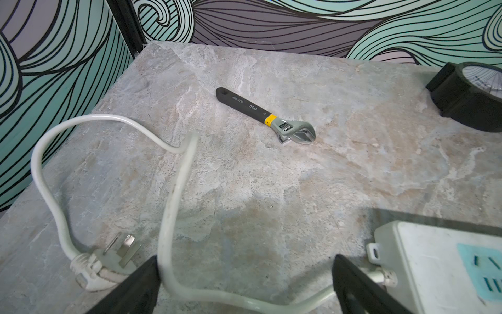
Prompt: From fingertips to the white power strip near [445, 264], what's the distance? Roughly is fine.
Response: Approx. 0.15 m.

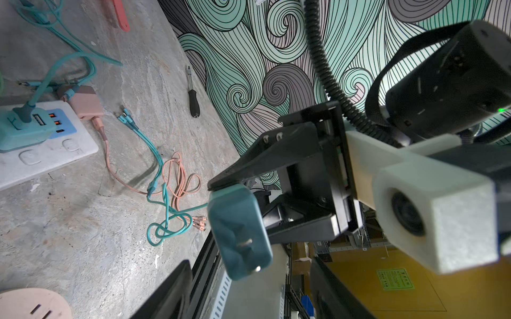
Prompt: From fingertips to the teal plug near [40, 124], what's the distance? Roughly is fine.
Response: Approx. 0.26 m.

